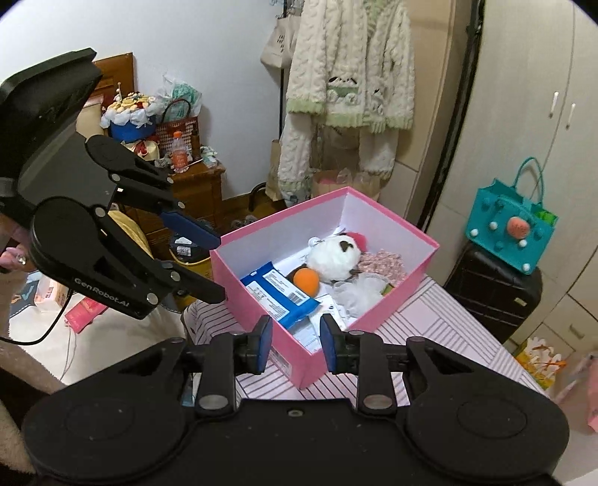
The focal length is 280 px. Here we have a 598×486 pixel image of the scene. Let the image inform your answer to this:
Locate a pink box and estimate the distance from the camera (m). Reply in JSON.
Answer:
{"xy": [292, 348], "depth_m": 0.270}

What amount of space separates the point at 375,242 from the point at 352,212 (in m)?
0.07

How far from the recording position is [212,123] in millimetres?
1247

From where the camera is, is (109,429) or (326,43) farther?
(326,43)

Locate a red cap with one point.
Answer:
(357, 240)

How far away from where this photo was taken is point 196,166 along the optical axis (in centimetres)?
104.5

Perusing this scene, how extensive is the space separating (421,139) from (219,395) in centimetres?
127.8

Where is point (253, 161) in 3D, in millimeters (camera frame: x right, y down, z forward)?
(-245, -559, 1531)

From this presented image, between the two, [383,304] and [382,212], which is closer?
[383,304]

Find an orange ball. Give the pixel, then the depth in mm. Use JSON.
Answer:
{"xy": [305, 280], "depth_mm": 414}

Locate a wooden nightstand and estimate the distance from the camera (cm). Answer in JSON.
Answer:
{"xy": [194, 194], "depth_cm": 105.7}

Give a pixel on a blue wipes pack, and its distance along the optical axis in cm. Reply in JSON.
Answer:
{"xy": [280, 295], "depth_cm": 39.1}

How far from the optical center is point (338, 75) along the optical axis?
0.78 meters

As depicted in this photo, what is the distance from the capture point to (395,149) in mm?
1163

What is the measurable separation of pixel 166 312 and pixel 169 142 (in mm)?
695

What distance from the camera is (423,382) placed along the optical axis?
0.228ft

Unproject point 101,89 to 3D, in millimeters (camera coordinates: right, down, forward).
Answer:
(-799, -693, 772)

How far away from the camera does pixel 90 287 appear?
0.357 feet

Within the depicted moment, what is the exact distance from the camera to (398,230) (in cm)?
43.6

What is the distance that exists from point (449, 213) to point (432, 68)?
0.62 m

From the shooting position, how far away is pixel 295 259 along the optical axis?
0.49 metres

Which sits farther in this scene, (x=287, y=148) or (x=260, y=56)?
(x=260, y=56)
